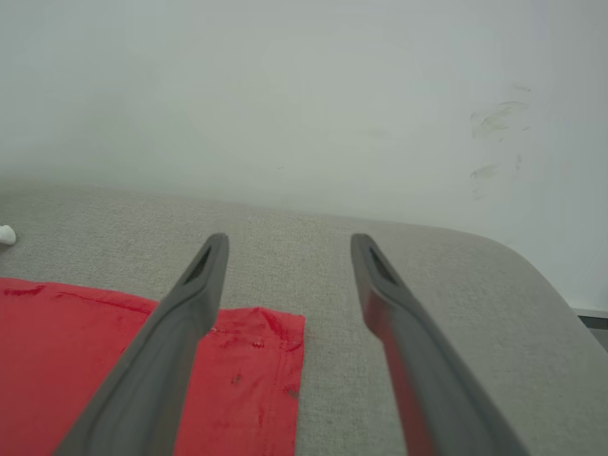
Operator: Of the surface at 418,316 and the surface at 561,373, which sits deeper in the scene?
Robot: the surface at 561,373
Operator: Guess how far the surface at 181,384 is from the lens.
Robot: 6.8 centimeters
Operator: Give the 3D distance separating the surface at 145,335 and the surface at 181,384.
Robot: 1.4 centimeters
Operator: If I'm looking through this camera, how far away is the surface at 145,335?
Robot: 6.9 centimeters
Operator: Tell me the distance from the camera to the surface at 567,112.
Robot: 50.8 centimeters
Operator: In this picture, how far from the camera is the surface at 448,382?
Robot: 6.3 centimeters
